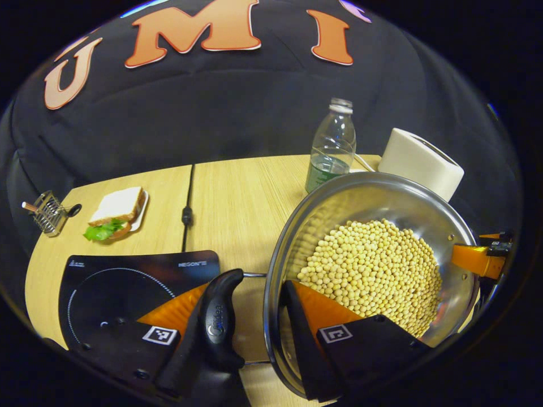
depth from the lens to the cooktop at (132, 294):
13.6 centimeters.
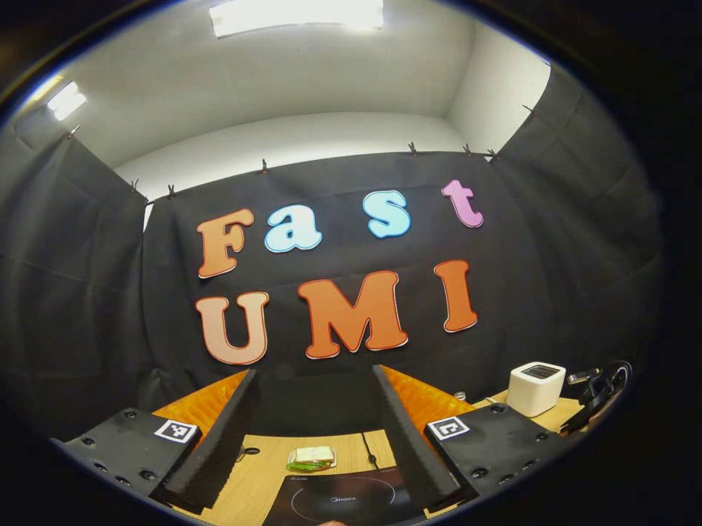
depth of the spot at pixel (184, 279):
79.9 centimeters.
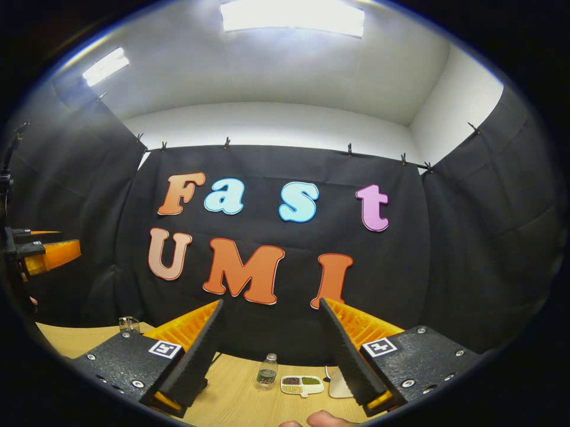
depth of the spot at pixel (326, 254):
68.3 centimeters.
